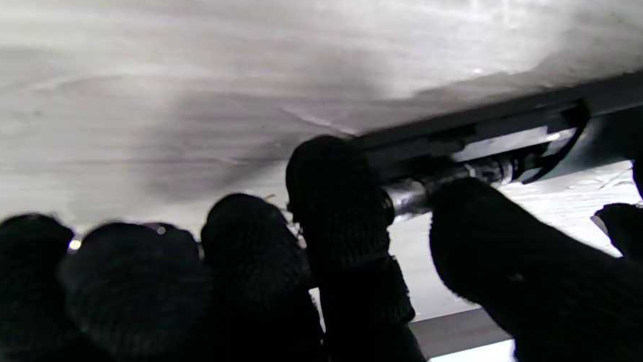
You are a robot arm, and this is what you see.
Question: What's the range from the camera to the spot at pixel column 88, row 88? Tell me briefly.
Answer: About 0.065 m.

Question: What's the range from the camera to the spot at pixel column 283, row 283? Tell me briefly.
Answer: About 0.072 m.

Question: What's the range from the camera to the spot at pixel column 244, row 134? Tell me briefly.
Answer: About 0.085 m.

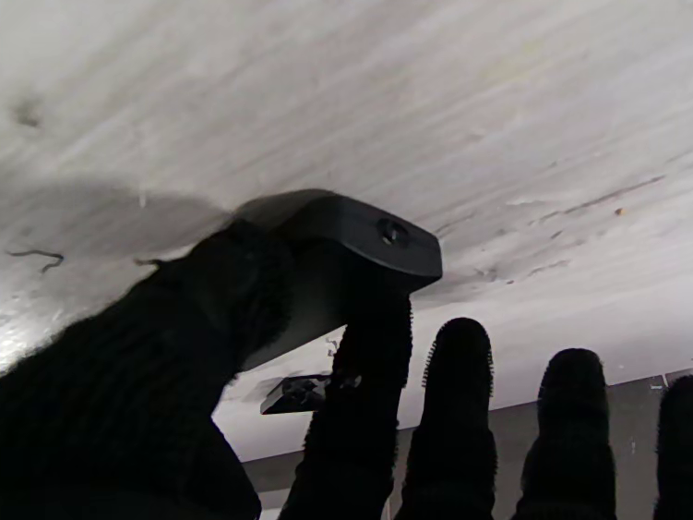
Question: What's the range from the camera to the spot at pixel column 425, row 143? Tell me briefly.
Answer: About 0.092 m.

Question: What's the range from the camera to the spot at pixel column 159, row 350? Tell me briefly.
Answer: About 0.067 m.

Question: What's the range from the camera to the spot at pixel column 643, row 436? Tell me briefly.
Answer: About 0.416 m.

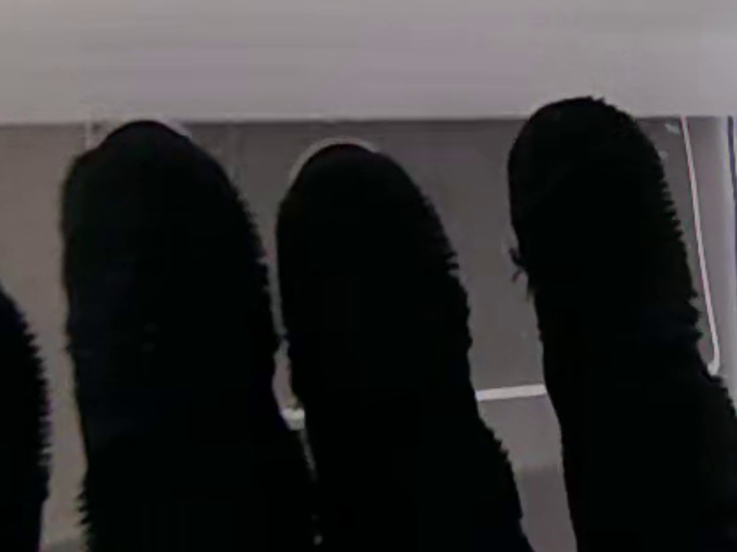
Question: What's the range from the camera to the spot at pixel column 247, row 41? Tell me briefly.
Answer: About 0.358 m.

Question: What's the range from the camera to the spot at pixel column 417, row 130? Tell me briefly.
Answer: About 0.513 m.

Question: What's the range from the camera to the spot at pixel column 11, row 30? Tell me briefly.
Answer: About 0.337 m.

